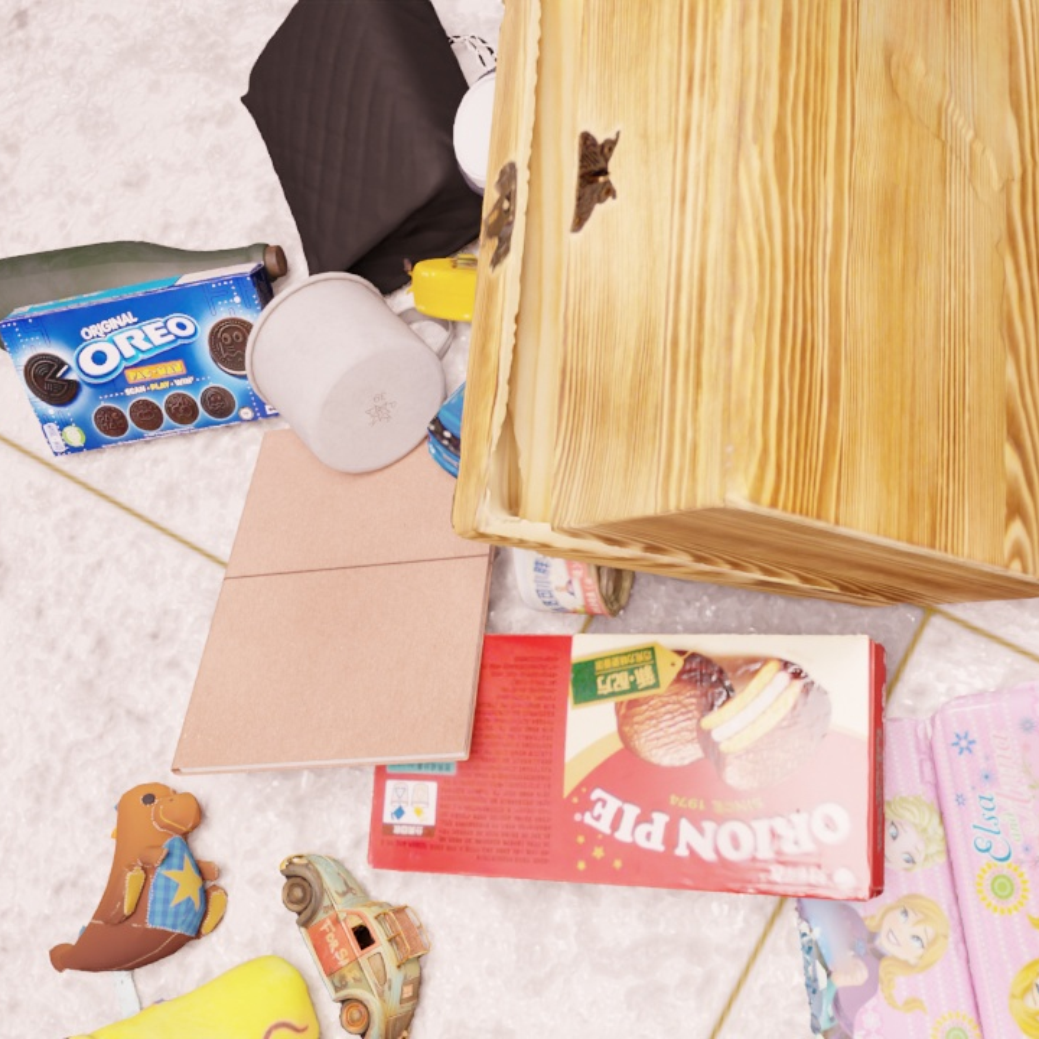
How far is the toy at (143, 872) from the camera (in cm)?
68.1
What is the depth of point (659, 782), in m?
0.587
